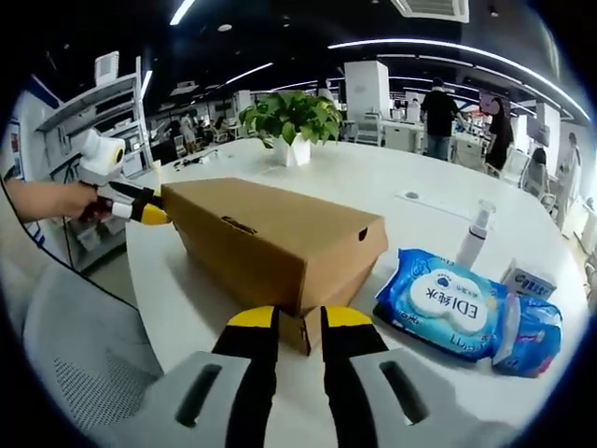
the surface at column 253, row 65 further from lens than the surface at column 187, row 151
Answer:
nope
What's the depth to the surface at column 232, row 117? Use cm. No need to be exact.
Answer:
578 cm
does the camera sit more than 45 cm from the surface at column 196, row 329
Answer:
nope
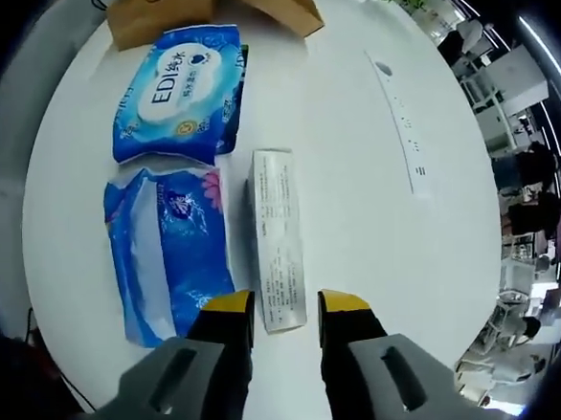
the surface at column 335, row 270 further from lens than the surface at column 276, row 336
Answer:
yep
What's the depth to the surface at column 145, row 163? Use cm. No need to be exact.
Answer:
16 cm
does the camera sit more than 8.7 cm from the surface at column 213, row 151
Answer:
yep
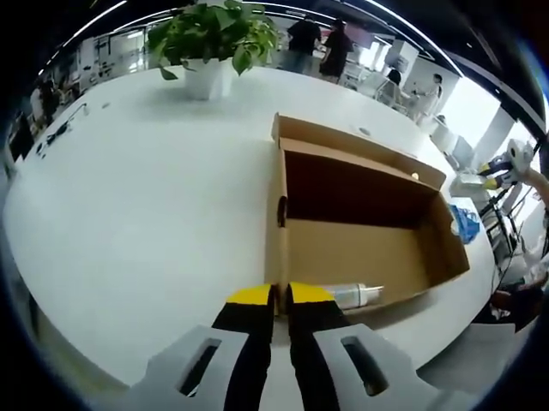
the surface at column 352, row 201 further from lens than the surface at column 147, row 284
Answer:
yep
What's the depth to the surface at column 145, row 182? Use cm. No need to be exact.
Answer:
22 cm
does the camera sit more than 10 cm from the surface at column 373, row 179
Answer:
yep
